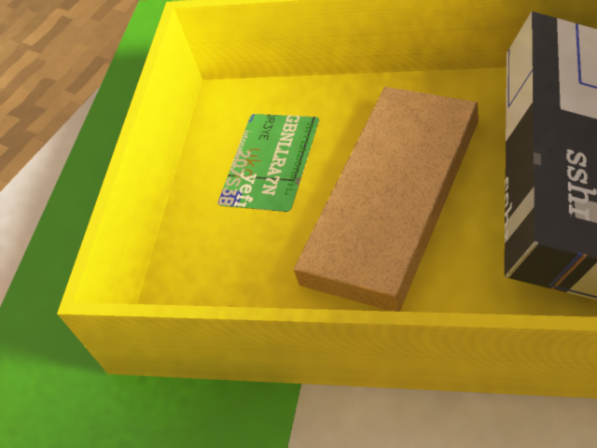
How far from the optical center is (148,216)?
0.572 metres

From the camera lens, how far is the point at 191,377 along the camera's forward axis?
517mm

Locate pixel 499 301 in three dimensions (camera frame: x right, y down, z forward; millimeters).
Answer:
(119, 46, 503)

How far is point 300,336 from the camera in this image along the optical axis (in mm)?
452

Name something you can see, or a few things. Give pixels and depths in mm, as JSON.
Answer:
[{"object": "card", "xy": [269, 162], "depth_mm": 604}]

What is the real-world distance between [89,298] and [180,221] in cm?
11.3

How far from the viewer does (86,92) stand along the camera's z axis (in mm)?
1660

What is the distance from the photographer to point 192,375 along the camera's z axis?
51.5 centimetres

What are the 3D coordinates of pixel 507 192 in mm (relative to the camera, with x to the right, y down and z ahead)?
(122, -18, 497)

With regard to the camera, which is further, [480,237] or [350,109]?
[350,109]

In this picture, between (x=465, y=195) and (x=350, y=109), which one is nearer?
(x=465, y=195)

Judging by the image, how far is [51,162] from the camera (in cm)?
65.5

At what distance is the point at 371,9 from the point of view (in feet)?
1.929

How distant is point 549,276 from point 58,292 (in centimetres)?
32.1

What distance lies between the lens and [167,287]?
558mm

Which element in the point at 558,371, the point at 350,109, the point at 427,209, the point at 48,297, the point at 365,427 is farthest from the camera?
the point at 350,109

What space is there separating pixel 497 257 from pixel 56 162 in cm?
34.2

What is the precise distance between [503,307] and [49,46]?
148.1 cm
